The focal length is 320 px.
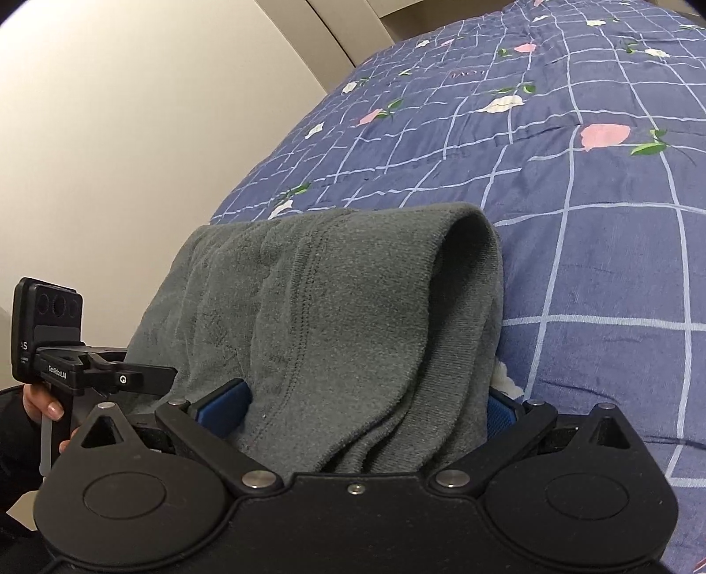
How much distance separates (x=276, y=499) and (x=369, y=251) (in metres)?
0.074

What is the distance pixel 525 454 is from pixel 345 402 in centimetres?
5.4

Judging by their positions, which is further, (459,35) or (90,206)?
(90,206)

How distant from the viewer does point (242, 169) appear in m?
1.335

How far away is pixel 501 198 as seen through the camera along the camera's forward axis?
19.7 centimetres

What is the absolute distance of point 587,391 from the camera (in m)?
0.100

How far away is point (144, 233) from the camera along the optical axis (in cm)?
104.3

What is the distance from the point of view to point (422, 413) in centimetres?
9.4

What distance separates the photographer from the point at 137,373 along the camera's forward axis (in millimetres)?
167

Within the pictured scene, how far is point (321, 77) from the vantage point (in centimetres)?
156.7

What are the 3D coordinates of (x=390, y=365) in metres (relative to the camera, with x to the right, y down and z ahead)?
(0.009, 0.018, 0.095)

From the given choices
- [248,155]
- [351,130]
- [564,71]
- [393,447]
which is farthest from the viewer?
[248,155]

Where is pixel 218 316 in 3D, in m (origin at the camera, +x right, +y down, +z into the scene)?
(-0.068, 0.006, 0.151)

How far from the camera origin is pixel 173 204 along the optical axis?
3.666ft

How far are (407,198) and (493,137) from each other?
0.099 m

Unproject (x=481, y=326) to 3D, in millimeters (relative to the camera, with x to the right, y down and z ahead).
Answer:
(39, 7, 100)

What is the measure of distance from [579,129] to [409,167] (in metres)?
0.159

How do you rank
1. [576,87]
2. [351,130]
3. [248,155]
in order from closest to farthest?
[576,87]
[351,130]
[248,155]

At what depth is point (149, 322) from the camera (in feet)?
0.709

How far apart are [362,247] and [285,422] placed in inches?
2.48

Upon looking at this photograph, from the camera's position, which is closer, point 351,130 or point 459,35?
point 351,130

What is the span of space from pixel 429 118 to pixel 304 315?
0.328m

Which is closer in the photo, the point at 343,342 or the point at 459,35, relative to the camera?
the point at 343,342
